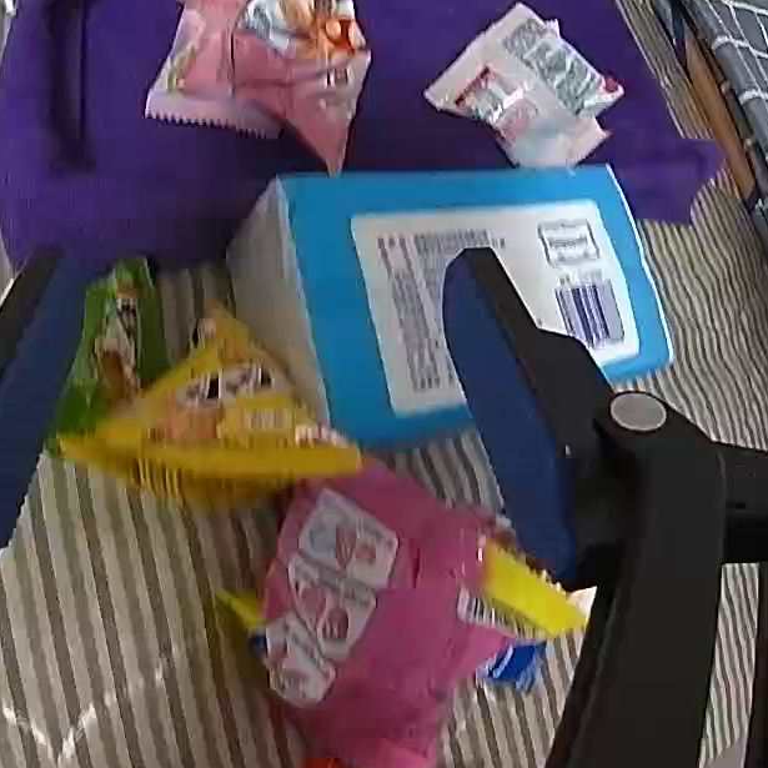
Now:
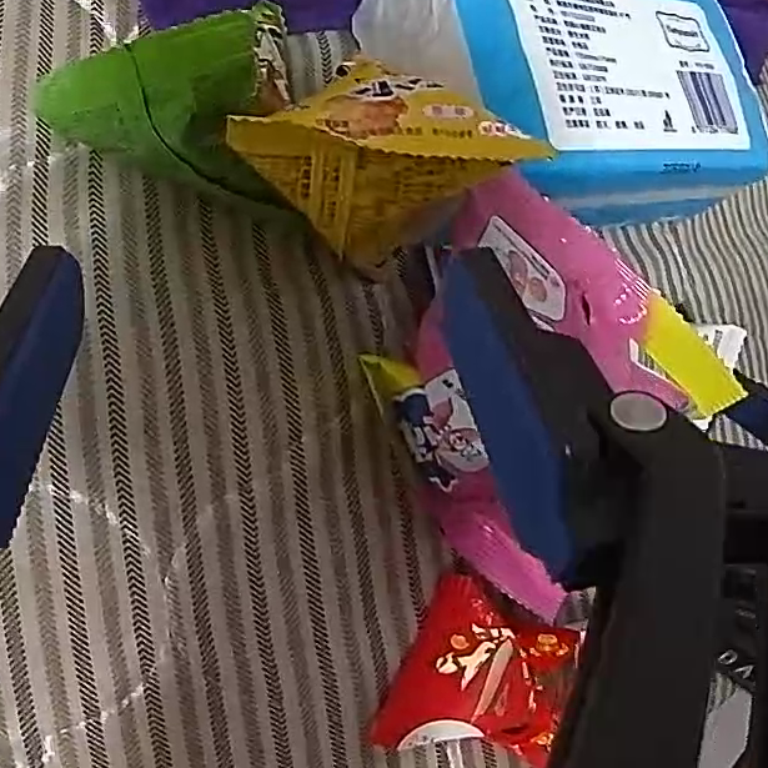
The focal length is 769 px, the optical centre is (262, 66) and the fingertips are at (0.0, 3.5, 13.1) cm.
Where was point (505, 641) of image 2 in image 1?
out of view
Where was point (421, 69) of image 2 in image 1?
[266, 345]
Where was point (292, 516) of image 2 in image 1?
[166, 713]
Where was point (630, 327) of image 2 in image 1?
[463, 577]
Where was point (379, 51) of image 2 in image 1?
[244, 299]
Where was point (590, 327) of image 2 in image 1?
[416, 587]
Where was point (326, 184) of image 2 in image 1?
[155, 484]
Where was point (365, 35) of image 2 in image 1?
[235, 274]
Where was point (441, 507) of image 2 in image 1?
[299, 714]
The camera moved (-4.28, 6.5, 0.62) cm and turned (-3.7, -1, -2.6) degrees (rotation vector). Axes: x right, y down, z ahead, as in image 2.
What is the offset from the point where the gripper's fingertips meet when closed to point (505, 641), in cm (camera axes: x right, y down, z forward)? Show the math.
In image 1: out of view, so can't triangulate
Depth ≈ 15.7 cm
Right of the camera ≈ 6.6 cm
Down from the camera ≈ 15.6 cm
From the fingertips = (right, down, depth) - fingertips = (6.6, 15.6, 15.7) - (0.0, 3.5, 13.1) = (6.6, 12.1, 2.6) cm
Between the fingers? no
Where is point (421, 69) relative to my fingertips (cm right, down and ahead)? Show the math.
In image 1: (266, 345)
Lens distortion: small
Without the rotation = (266, 345) rotated by (3.7, 1, 2.6) degrees = (268, 290)
Parallax in y = 290 - 69 = 221 px
Pixels from centre = 290 - 66 = 224 px
Depth = (focal length · move down - pixels from centre · move ahead) / parallax = (769 · 6.5 - 224 · 0.62) / 221 = (4998.5 - 138.88) / 221 = 4859.62 / 221 = 22.0 cm
Right of the camera = (x - centre x) · depth / focal length = (421 - 262) · 22.0 / 769 = 4.5 cm
Down from the camera = (y - centre y) · depth / focal length = (69 - 66) · 22.0 / 769 = 0.1 cm
From the fingertips = (right, down, depth) - fingertips = (4.5, 0.1, 22.0) - (0.0, 3.5, 13.1) = (4.5, -3.4, 8.9) cm
Between the fingers? no
